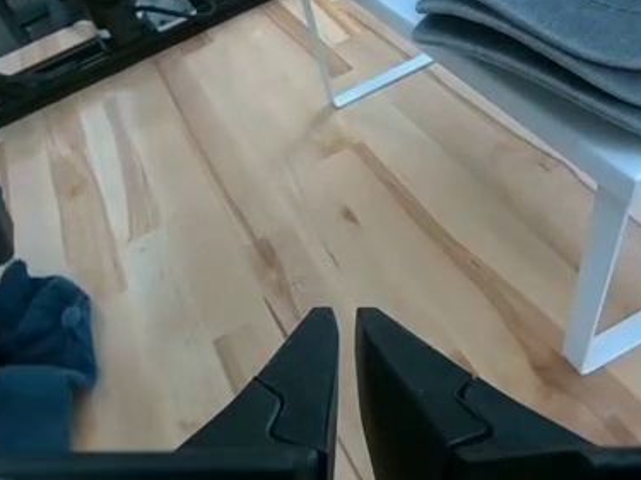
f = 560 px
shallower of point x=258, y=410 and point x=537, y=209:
point x=258, y=410
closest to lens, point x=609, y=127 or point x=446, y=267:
point x=609, y=127
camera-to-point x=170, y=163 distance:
518 millimeters
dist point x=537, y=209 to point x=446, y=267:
78 millimeters
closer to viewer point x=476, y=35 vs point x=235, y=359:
point x=476, y=35
